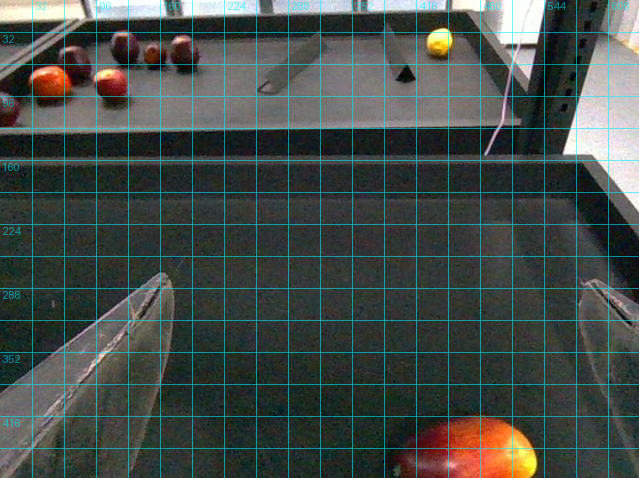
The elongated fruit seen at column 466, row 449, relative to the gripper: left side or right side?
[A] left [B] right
[B] right
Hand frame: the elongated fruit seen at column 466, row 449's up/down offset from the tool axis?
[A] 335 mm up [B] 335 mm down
[B] 335 mm down
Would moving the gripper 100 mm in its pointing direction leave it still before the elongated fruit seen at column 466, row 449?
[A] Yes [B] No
[A] Yes
